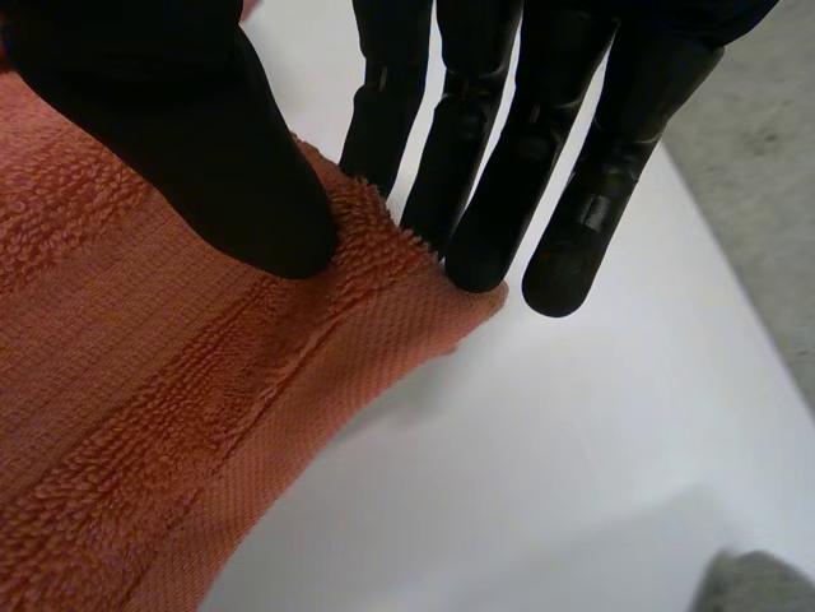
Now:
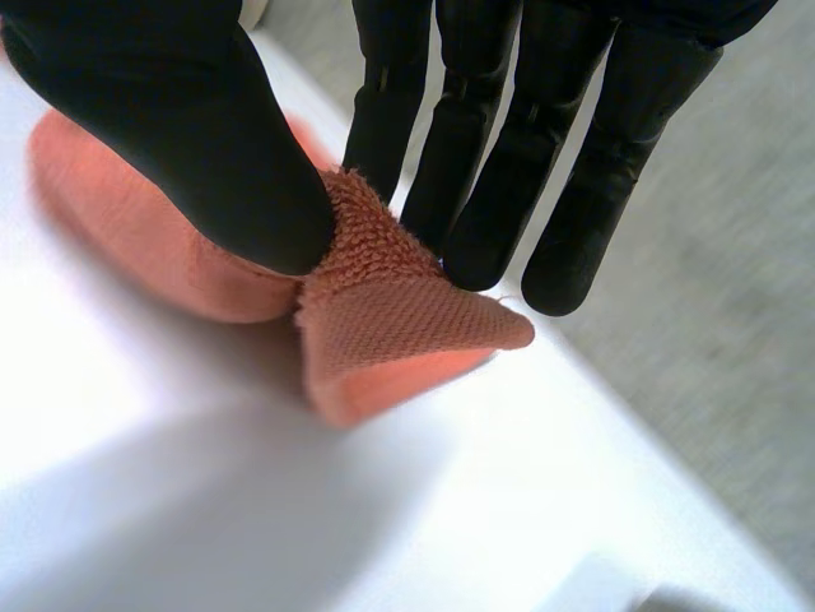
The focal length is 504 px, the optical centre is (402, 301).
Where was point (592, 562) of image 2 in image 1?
[695, 500]
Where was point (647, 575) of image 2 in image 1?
[752, 534]
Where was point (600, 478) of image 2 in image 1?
[732, 423]
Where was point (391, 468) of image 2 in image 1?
[511, 337]
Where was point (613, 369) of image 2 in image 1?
[788, 316]
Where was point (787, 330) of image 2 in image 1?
out of view
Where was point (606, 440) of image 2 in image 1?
[752, 388]
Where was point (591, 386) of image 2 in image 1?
[753, 328]
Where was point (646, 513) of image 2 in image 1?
[773, 475]
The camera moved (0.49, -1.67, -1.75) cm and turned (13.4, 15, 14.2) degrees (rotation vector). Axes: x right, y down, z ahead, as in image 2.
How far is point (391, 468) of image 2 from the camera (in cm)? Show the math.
In image 1: (511, 337)
Lens distortion: small
Without the rotation = (511, 337) rotated by (-13.4, -15, -14.2) degrees = (400, 444)
Shift in y = 444 - 468 = -24 px
Pixels from centre = 444 - 301 = 143 px
Depth = (focal length * move down - pixels from centre * move ahead) / shift = (504 * (-1.67) - 143 * (-1.75)) / (-24) = (-841.68 - (-250.25)) / (-24) = -591.43 / (-24) = 24.6 cm
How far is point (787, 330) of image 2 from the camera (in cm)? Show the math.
In image 1: out of view, so can't triangulate
Estimated depth ~ 46.0 cm
